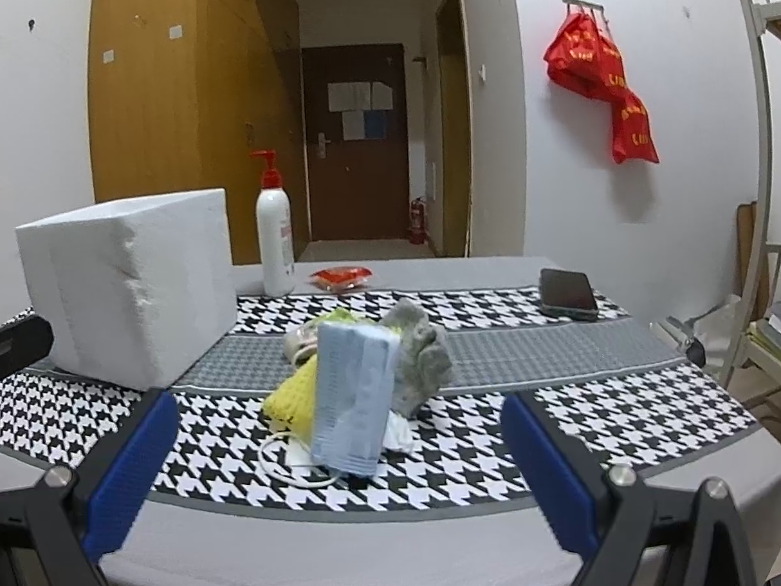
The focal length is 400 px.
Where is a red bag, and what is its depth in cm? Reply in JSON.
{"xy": [632, 136], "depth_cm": 111.4}
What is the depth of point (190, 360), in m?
0.361
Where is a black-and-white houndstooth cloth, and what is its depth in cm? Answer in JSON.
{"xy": [653, 418], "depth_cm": 22.7}
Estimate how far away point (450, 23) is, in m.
2.290
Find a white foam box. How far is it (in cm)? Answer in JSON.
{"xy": [132, 284], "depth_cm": 28.6}
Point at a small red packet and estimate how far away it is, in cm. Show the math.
Location: (343, 278)
Edge pixels: (313, 283), (371, 273)
Apparent size = √((371 − 313)² + (283 − 273)²) = 59 px
True size ≈ 8.6 cm
Distance = focal length × true size / apparent size = 400 × 8.6 / 59 = 58.3 cm
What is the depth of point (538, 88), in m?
1.192
